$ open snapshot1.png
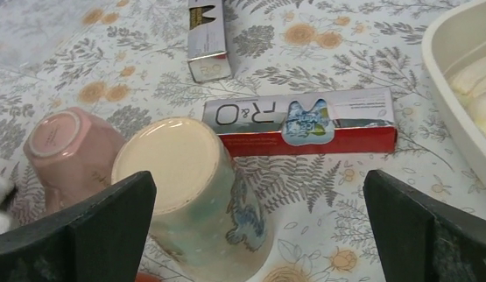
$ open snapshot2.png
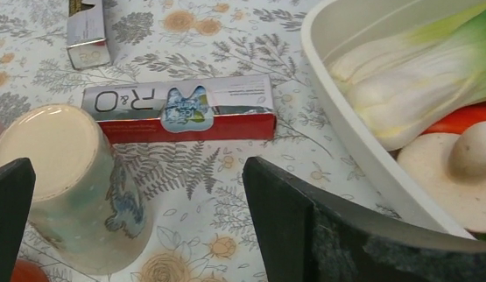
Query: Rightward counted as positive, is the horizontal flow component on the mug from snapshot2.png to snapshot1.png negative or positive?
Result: positive
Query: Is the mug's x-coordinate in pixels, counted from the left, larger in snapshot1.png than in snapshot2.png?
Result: yes
